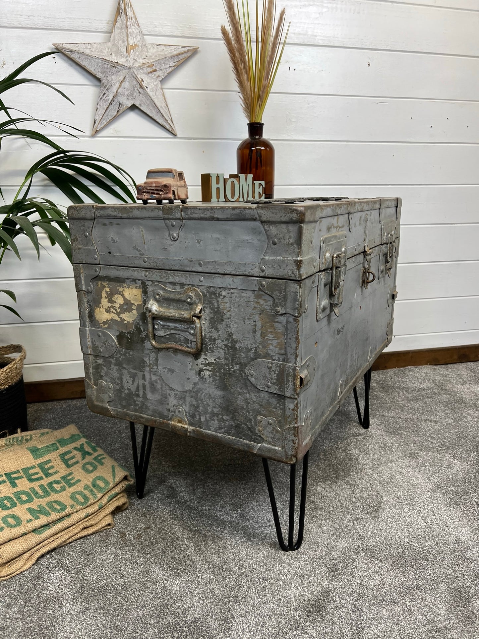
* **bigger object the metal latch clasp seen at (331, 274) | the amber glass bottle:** The amber glass bottle.
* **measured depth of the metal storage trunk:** 1.15 metres.
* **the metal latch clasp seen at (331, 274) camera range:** 1.21 metres.
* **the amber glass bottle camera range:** 1.68 metres.
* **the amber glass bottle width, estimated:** 0.10 metres.
